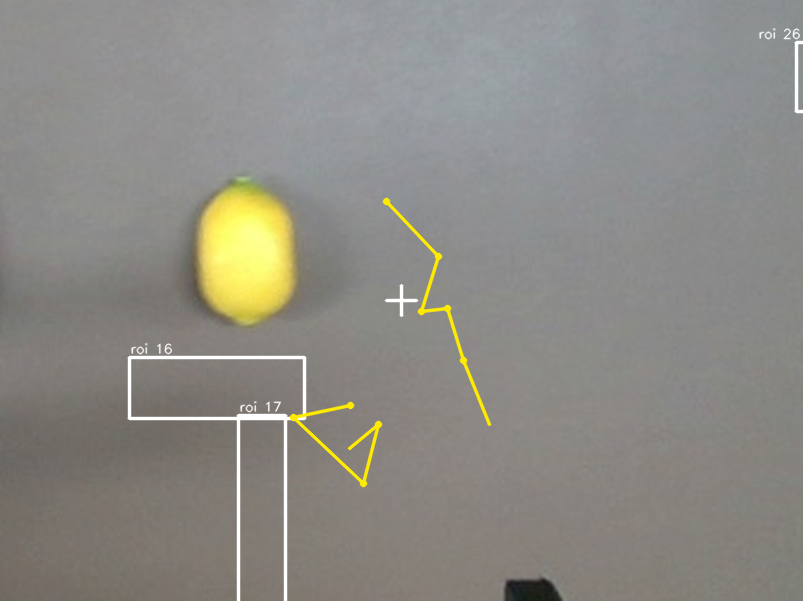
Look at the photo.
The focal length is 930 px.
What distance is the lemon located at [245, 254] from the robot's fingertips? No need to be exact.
39 centimetres
